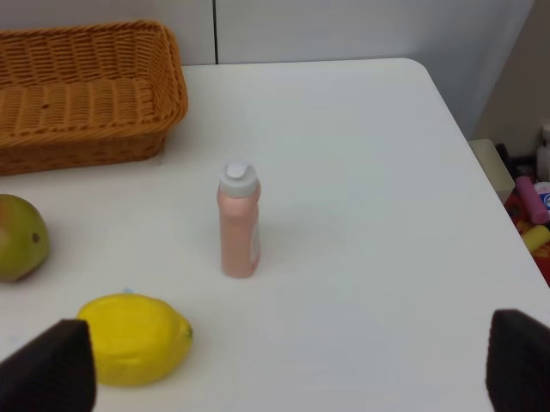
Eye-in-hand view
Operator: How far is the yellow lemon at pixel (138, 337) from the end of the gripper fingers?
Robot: 0.255 meters.
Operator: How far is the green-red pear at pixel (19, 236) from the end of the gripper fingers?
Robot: 0.355 meters.
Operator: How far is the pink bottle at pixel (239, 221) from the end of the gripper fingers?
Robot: 0.290 meters.
